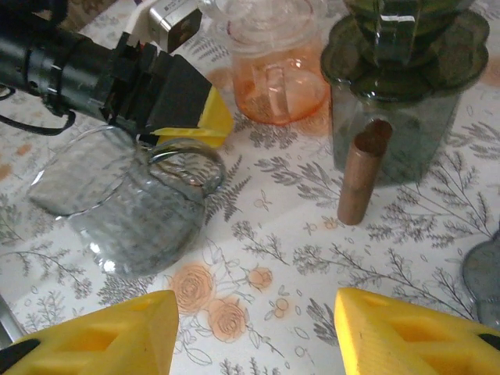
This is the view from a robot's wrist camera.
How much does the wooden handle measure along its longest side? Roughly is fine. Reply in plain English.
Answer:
I make the wooden handle about 0.08 m.
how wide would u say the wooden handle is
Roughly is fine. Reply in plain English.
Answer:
The wooden handle: about 0.02 m.
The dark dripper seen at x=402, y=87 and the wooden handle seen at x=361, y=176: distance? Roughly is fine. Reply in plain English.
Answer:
My estimate is 0.05 m.
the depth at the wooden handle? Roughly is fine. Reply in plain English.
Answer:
Roughly 0.17 m.
